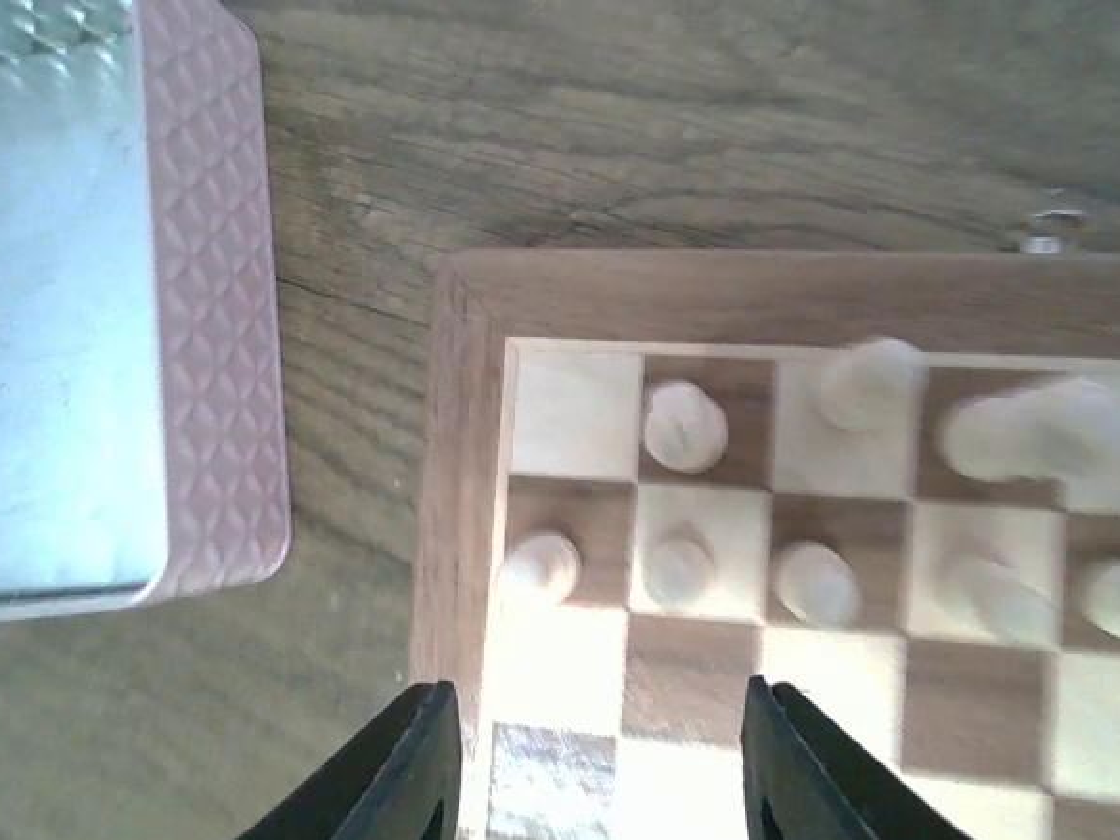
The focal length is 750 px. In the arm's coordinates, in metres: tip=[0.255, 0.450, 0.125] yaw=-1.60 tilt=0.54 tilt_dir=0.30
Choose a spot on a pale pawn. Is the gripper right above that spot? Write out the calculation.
Pale pawn: at (542, 569)
Spot straight below the gripper: (665, 631)
Offset right in the picture ≈ -0.026 m
Offset up in the picture ≈ 0.014 m
Picture right, in the arm's axes = (cos(yaw), sin(yaw)) = (cos(-1.60), sin(-1.60)) = (-0.029, -1.000)
Picture up, in the arm's axes = (-sin(yaw), cos(yaw)) = (1.000, -0.029)
Move = offset right * picture right + offset up * picture up = -0.026 * (-0.029, -1.000) + 0.014 * (1.000, -0.029) = (0.015, 0.026) m
Target = tip + move = (0.255, 0.450) + (0.015, 0.026) = (0.270, 0.476) m
Distance to move = sqrt(0.015^2 + 0.026^2) = 0.030 m
Lined up (within 0.02 m)? 0.030 >= 0.02, so no
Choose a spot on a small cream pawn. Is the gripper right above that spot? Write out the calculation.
Small cream pawn: at (814, 582)
Spot straight below the gripper: (665, 631)
Offset right in the picture ≈ 0.032 m
Offset up in the picture ≈ 0.014 m
Picture right, in the arm's axes = (cos(yaw), sin(yaw)) = (cos(-1.60), sin(-1.60)) = (-0.029, -1.000)
Picture up, in the arm's axes = (-sin(yaw), cos(yaw)) = (1.000, -0.029)
Move = offset right * picture right + offset up * picture up = 0.032 * (-0.029, -1.000) + 0.014 * (1.000, -0.029) = (0.013, -0.032) m
Target = tip + move = (0.255, 0.450) + (0.013, -0.032) = (0.268, 0.418) m
Distance to move = sqrt(0.013^2 + (-0.032)^2) = 0.035 m
Lined up (within 0.02 m)? 0.035 >= 0.02, so no
